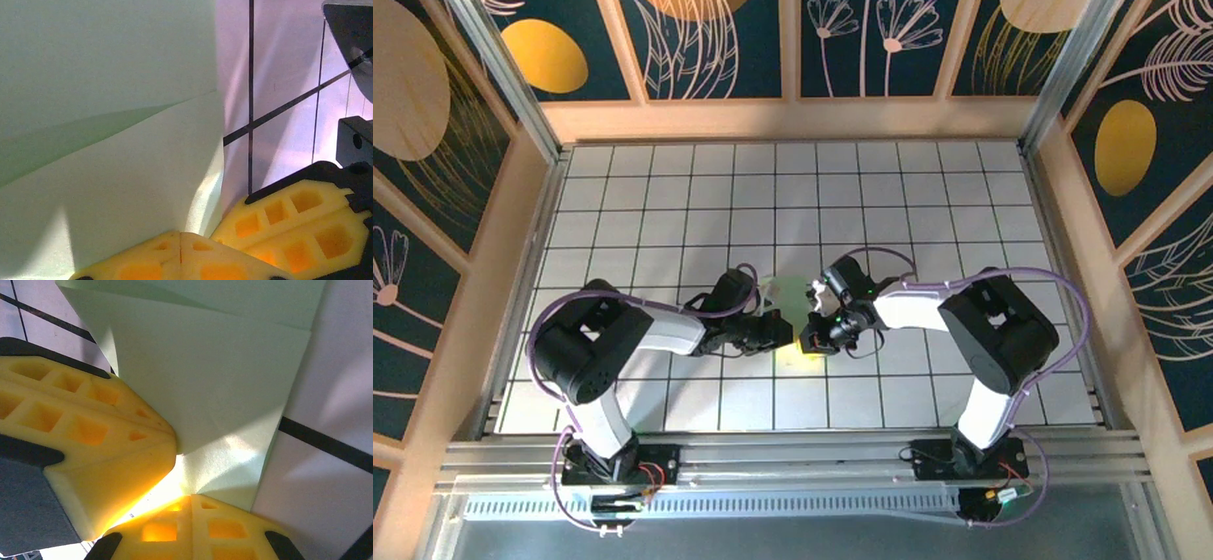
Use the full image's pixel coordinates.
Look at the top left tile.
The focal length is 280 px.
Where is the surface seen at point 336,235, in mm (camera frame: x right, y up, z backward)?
(48, -31, -93)

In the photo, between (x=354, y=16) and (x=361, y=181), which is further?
(x=361, y=181)

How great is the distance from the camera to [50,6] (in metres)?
0.054

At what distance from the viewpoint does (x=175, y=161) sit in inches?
3.58

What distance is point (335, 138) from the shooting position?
26.6 cm

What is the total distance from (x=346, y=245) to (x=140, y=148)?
0.230 feet

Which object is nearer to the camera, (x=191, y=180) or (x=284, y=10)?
(x=191, y=180)

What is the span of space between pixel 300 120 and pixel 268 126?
0.050m

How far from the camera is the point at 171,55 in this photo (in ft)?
0.271

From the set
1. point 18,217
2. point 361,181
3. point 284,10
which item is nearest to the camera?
point 18,217

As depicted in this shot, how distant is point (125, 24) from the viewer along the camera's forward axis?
0.225 feet

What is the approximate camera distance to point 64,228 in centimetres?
6.3

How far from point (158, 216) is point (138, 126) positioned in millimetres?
30

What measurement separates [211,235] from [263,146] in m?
0.054

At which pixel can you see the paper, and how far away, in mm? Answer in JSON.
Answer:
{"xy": [81, 113], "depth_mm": 63}

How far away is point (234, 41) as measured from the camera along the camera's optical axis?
10.7cm

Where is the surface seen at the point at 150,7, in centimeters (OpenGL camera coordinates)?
(-1.0, 3.4, -7.3)

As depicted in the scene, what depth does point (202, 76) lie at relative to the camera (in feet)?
0.315
